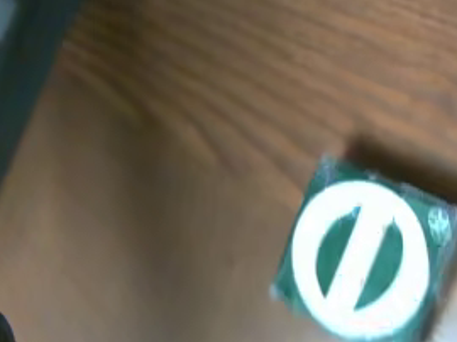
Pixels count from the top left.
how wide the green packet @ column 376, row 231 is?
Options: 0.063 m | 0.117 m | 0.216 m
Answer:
0.063 m
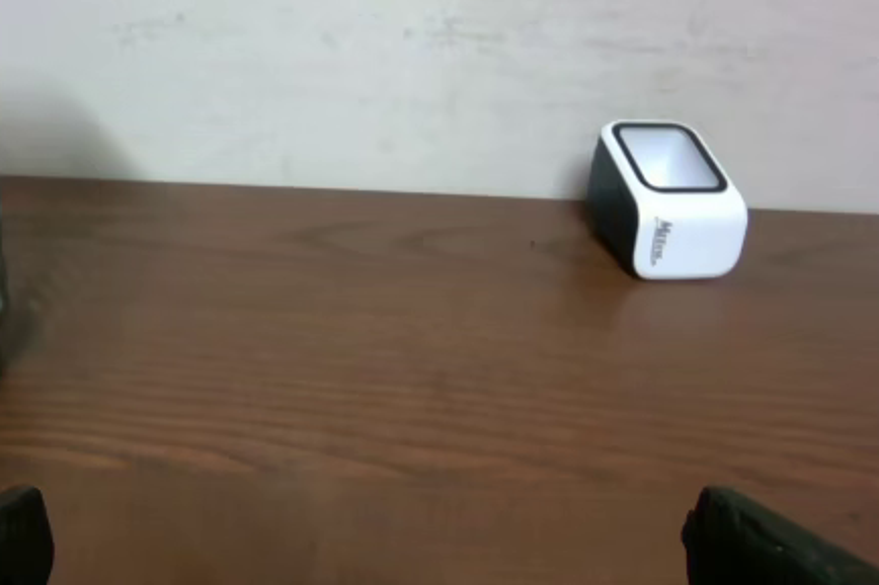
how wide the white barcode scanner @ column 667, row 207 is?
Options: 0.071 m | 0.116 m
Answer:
0.116 m
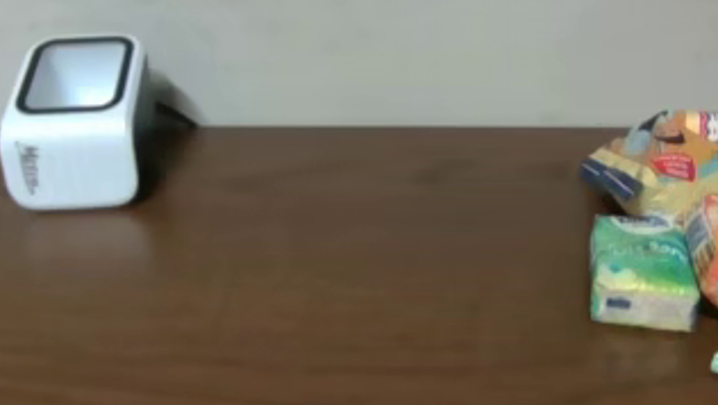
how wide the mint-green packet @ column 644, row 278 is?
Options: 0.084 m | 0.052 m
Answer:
0.052 m
